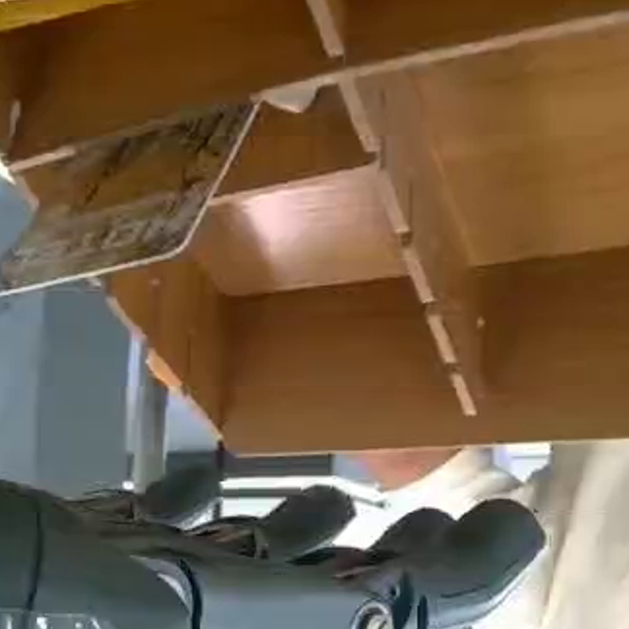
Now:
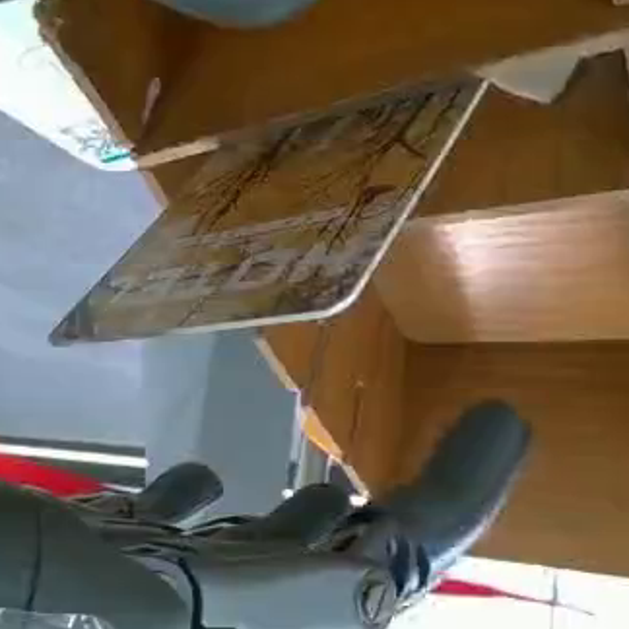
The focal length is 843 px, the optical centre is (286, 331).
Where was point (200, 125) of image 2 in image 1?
[58, 137]
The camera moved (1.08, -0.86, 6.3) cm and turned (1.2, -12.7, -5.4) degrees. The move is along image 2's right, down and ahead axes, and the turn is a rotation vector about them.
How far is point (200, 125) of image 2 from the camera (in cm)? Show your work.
In image 1: (58, 137)
Lens distortion: small
Without the rotation = (58, 137) rotated by (-1.2, 12.7, 5.4) degrees = (268, 150)
Disparity in x = 268 - 200 = 68 px
Pixels from centre = 268 - 286 = -18 px
Depth = (focal length · move right - pixels from centre · move ahead) / disparity = (843 · 1.08 - (-18) · 6.3) / 68 = (910.44 - (-113.4)) / 68 = 1023.84 / 68 = 15.1 cm
